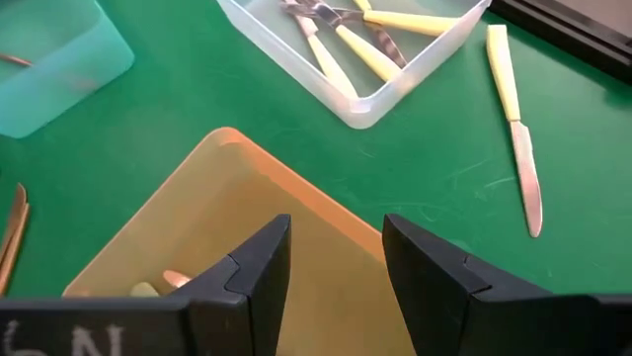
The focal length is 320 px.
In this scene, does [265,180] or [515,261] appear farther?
[265,180]

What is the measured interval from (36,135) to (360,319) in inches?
16.44

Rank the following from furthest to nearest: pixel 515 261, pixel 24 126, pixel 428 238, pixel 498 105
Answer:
pixel 24 126, pixel 498 105, pixel 515 261, pixel 428 238

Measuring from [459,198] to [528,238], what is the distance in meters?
0.063

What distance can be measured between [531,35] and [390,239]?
354 millimetres

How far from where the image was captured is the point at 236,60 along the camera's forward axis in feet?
1.234

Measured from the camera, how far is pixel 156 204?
32.3 centimetres

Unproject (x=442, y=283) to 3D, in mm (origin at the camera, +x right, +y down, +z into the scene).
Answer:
(28, 23, 71)

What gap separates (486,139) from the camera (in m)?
0.301

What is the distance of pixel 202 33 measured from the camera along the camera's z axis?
0.399 metres

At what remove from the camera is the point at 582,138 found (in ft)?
0.950

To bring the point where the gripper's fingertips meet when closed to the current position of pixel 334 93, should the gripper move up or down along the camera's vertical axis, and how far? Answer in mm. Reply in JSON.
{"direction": "up", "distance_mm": 93}

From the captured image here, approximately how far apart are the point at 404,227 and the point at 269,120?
0.269 metres

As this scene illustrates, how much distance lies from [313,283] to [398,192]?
0.365ft

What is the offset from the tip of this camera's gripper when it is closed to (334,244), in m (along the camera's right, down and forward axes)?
(0.007, 0.040, 0.177)

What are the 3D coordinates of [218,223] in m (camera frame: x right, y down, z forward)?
(-0.091, 0.043, 0.308)

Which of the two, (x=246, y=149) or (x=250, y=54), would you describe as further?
(x=250, y=54)

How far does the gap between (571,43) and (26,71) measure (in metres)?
0.543

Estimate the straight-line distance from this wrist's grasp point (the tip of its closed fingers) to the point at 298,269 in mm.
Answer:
185

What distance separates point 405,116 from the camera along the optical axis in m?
0.322

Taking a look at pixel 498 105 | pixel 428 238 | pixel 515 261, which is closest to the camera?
pixel 428 238

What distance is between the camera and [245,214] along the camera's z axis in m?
0.308

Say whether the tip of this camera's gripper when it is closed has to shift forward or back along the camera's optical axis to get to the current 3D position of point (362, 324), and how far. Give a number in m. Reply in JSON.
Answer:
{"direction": "forward", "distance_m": 0.151}

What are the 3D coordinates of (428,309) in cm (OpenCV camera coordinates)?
(2.8, 3.2, 7.8)

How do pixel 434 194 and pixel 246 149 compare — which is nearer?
pixel 434 194

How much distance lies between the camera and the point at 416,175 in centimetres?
29.9

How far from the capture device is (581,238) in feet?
0.861
